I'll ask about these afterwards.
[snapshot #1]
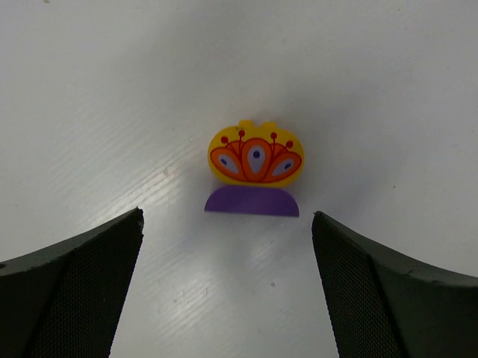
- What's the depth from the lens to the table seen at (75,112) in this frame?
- about 215 mm
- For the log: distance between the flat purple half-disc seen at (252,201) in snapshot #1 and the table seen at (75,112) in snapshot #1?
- about 147 mm
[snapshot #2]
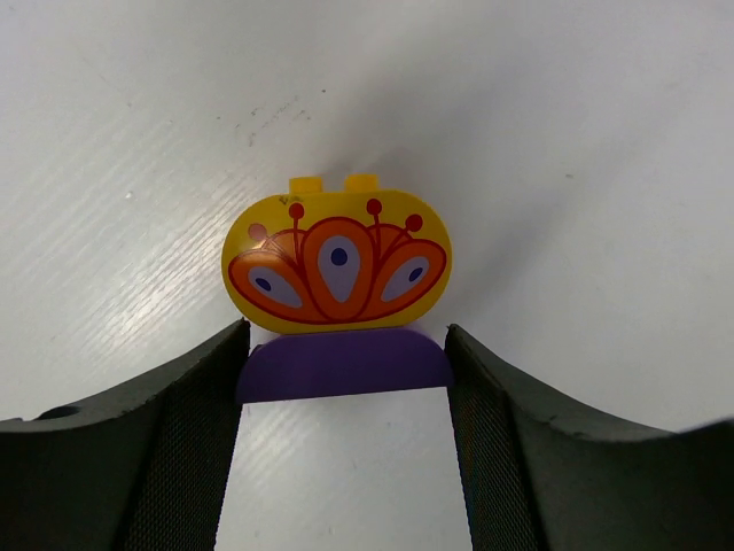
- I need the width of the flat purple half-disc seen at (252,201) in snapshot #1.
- about 18 mm
